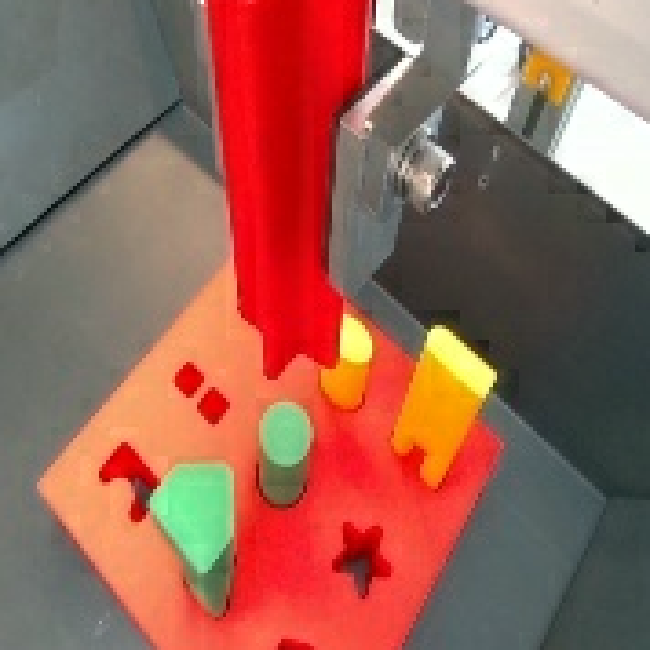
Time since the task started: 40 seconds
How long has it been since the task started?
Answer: It has been 40 seconds since the task started.
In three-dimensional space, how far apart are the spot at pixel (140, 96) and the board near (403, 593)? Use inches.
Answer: 17.2 in
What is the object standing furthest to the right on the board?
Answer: A flat yellow block
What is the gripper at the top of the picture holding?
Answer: A long red star-shaped piece
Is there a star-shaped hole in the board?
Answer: Yes, there is
